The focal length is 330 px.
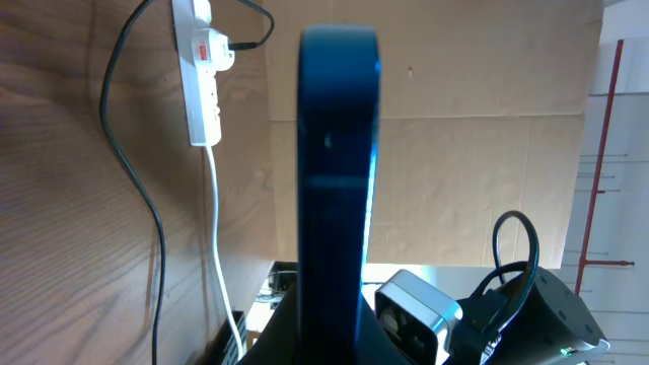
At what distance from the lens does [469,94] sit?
80.9cm

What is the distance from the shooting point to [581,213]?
2.791 meters

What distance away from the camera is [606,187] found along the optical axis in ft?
8.909

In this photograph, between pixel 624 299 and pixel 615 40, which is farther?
pixel 624 299

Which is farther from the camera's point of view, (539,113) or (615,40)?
(615,40)

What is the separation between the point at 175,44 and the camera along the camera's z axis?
1.374ft

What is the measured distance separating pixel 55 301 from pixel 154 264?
0.127m

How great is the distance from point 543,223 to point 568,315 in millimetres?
764

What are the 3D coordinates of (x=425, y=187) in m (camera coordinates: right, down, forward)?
(0.262, 0.011, 0.878)

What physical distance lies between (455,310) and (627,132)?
11.142 feet

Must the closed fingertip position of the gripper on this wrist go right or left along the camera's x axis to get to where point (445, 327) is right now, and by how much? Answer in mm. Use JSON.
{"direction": "right", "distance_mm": 60}

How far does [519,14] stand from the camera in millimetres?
755

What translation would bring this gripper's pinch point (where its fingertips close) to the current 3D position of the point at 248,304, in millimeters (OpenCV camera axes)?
(-169, 232, 622)

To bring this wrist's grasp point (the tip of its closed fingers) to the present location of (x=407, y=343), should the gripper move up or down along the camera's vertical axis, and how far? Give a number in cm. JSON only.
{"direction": "down", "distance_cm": 5.8}

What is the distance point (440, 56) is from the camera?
0.797 metres

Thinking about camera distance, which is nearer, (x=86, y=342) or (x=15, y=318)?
(x=15, y=318)

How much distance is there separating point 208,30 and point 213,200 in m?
0.254

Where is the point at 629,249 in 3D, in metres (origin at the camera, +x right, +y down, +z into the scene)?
(2.601, 0.576, 2.805)

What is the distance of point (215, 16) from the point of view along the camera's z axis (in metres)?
0.541

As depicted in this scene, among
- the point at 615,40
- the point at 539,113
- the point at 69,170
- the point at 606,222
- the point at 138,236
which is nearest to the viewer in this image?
the point at 69,170

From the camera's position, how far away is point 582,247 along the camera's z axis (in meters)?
2.854

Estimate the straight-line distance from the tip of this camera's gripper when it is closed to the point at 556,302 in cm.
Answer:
20.6

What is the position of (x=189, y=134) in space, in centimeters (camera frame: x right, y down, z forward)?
(-19.0, -6.7, 45.4)

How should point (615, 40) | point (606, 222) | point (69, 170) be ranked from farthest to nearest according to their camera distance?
point (606, 222) → point (615, 40) → point (69, 170)

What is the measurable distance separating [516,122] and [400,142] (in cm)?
28.7

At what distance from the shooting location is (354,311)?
0.198 ft

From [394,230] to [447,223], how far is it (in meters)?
0.143
